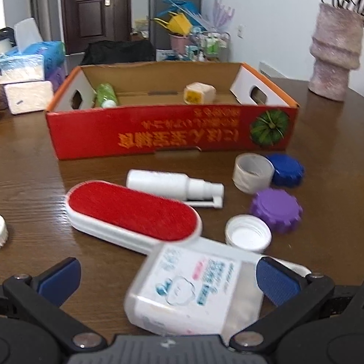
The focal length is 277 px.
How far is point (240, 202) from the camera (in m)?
0.290
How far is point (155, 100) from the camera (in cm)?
49.7
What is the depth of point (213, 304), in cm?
15.6
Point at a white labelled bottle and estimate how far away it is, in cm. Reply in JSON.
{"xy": [189, 296], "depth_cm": 16.1}
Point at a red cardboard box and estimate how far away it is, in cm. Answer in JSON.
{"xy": [171, 130], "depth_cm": 33.6}
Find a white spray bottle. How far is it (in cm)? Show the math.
Position in the image: (174, 185)
Opposite edges: (127, 174), (223, 199)
Apparent size = √((223 - 127)² + (199 - 174)²) = 99 px
True size ≈ 10.0 cm
Depth = focal length × true size / apparent size = 277 × 10.0 / 99 = 28.0 cm
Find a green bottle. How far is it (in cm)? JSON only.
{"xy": [106, 95], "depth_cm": 45.2}
